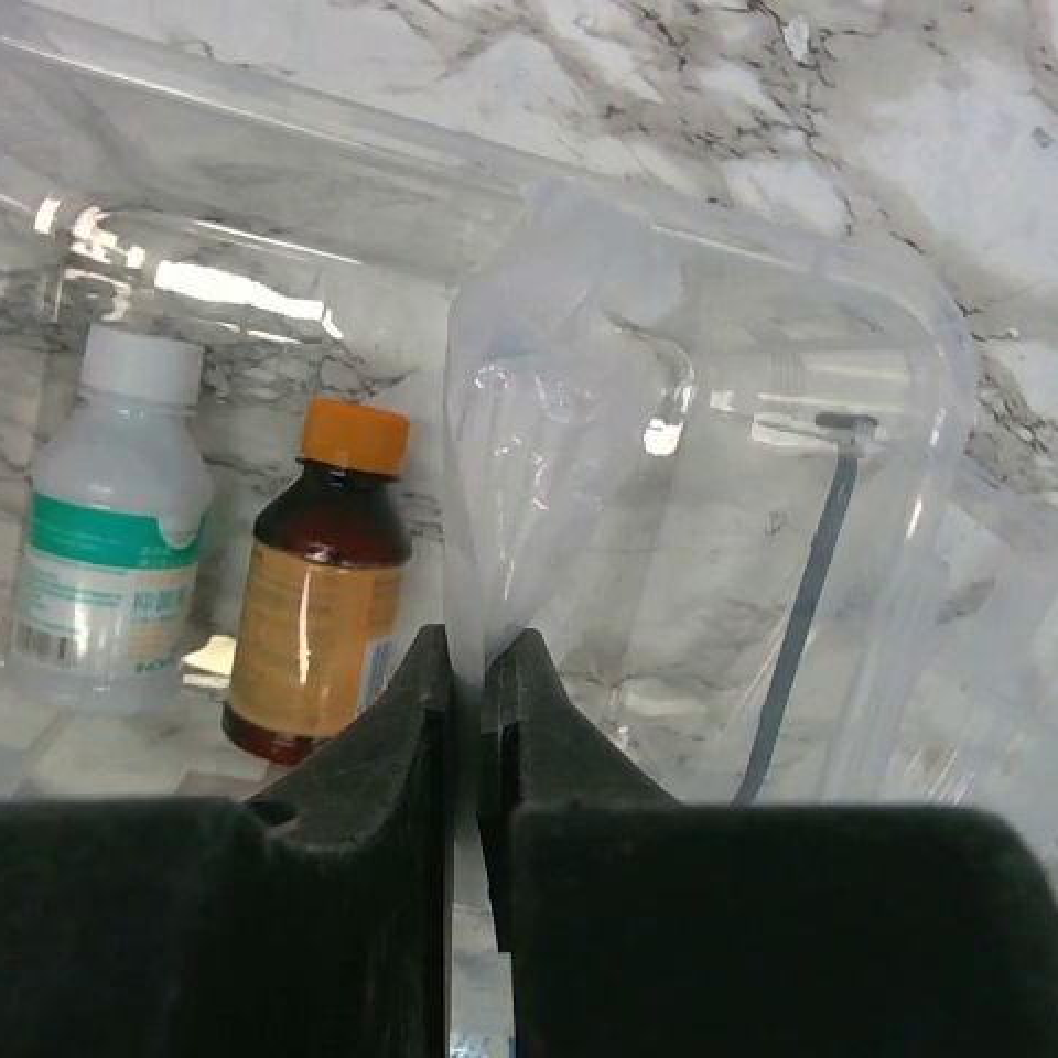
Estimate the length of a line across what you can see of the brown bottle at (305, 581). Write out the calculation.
True size ≈ 4.1 cm
Edges: (248, 572), (400, 597)
Apparent size = √((400 - 248)² + (597 - 572)²) = 154 px
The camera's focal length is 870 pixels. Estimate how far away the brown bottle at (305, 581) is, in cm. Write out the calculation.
Distance = focal length × true size / apparent size = 870 × 4.1 / 154 = 23.2 cm
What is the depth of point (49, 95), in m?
0.24
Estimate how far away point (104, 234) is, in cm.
24.5
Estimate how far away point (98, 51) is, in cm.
23.6
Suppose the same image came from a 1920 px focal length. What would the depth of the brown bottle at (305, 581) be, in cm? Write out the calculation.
Distance = focal length × true size / apparent size = 1920 × 4.1 / 154 = 51.1 cm
